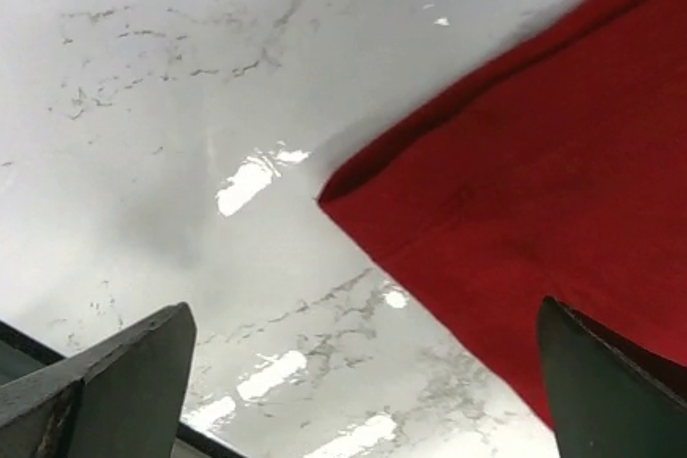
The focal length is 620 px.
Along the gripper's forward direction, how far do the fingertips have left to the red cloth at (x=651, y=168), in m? Approximately 0.031 m.
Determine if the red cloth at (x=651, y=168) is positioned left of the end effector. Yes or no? No.
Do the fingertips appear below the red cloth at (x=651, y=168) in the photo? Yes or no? Yes.
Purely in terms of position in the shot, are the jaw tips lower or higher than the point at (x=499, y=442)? Higher.
